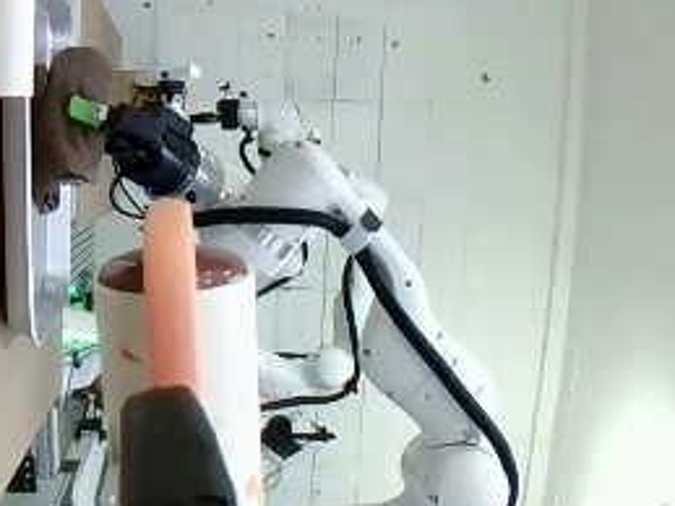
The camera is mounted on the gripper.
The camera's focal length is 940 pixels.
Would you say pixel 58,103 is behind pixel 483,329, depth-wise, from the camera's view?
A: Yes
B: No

B: No

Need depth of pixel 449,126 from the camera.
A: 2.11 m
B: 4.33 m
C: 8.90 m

B: 4.33 m

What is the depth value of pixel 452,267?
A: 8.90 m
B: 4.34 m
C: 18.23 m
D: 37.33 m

B: 4.34 m

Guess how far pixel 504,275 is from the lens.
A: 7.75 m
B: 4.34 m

B: 4.34 m

